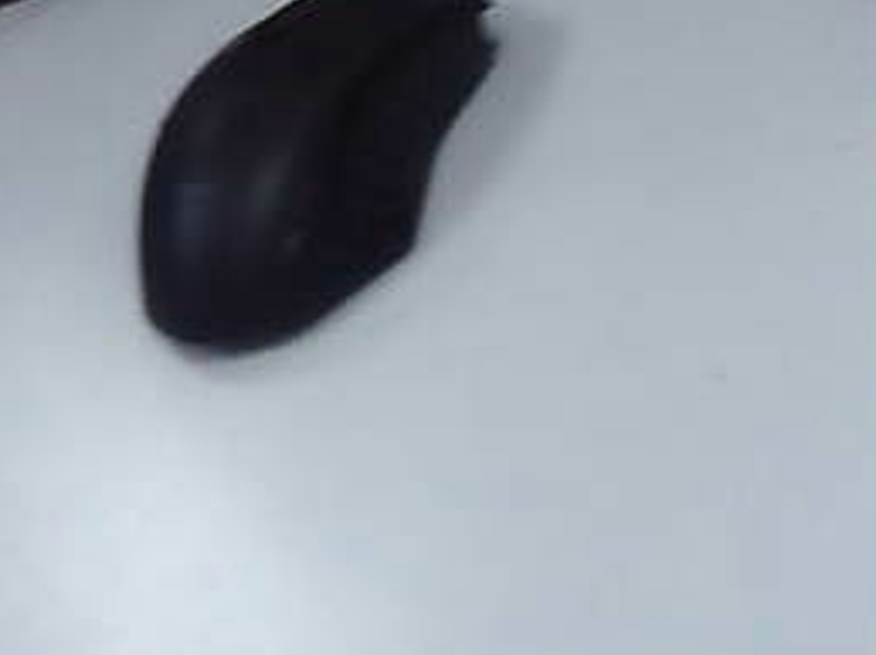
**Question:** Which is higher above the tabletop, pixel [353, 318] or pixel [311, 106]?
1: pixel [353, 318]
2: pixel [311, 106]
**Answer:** 2

